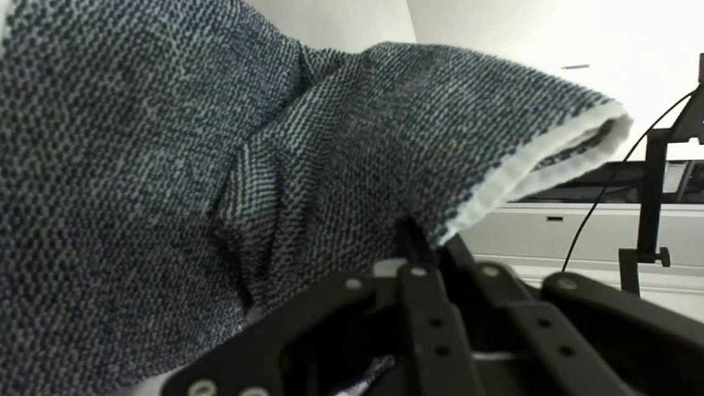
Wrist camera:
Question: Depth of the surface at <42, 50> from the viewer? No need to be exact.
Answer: Roughly 5 inches

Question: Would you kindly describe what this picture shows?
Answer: The picture shows a black gripper at a dark blue and grey woven cloth with a white edge, with a black stand and a cable in the background at the right.

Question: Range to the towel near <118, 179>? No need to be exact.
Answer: Roughly 6 inches

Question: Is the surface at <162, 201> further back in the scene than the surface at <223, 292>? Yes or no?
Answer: No

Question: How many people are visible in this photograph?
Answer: No people are visible.

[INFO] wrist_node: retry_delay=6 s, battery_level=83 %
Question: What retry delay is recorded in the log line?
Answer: The recorded retry delay is 6 s.

